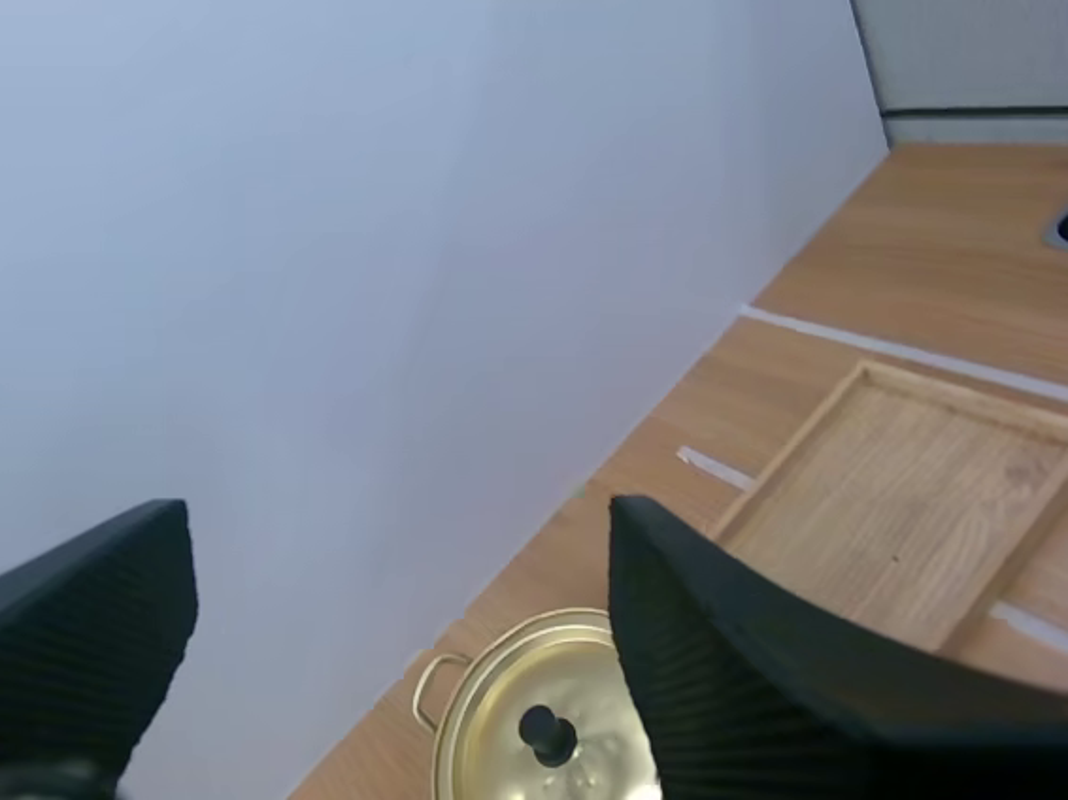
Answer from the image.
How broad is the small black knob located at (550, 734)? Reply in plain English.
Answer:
Edge to edge, the small black knob located at (550, 734) spans 34 mm.
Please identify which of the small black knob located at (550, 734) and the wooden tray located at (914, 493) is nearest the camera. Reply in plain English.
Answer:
In the depth comparison of the small black knob located at (550, 734) and the wooden tray located at (914, 493), the closer one is the small black knob.
